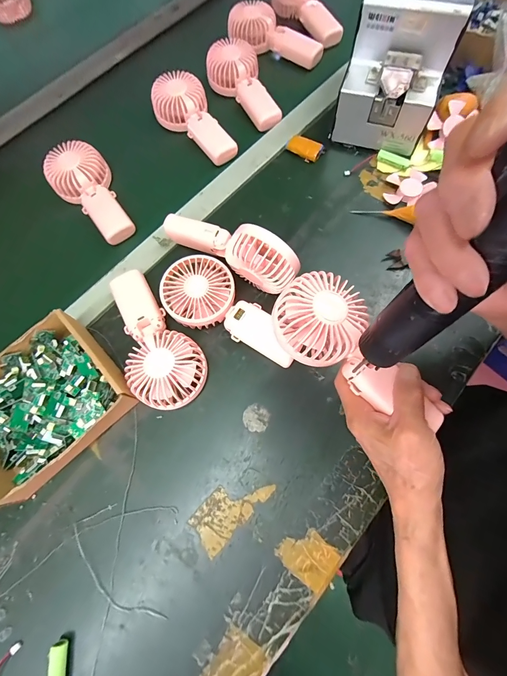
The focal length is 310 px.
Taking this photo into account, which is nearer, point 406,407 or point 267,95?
point 406,407

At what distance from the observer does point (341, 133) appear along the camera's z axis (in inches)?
18.19

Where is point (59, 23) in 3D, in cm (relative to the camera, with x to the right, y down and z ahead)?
(-43.7, -70.7, 68.9)

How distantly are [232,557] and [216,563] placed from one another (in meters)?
0.018

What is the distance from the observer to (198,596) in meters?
0.304

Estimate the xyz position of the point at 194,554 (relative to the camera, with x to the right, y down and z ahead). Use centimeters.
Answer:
(-6.1, 22.2, 31.5)

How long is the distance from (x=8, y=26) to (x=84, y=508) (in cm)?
97.2

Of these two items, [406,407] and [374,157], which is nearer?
[406,407]

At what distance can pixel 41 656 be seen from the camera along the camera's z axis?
0.293m

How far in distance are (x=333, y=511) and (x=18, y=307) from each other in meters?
0.570

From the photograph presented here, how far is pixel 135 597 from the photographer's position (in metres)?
0.306

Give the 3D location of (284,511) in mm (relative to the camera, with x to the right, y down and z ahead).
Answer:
(33, 185, 327)

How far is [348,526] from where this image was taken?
31.8cm

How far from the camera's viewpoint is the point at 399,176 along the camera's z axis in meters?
0.458

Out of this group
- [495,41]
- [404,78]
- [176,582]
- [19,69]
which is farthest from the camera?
[19,69]

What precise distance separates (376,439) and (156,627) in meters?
0.280

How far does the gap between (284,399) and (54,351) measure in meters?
0.277

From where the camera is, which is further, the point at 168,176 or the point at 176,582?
the point at 168,176

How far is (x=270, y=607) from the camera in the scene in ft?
0.981

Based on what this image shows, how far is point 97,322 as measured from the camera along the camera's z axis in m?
0.405

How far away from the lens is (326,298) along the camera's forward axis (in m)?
0.284

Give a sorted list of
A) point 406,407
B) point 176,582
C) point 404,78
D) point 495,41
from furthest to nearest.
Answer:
point 495,41
point 404,78
point 176,582
point 406,407

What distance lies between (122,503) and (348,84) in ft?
1.938
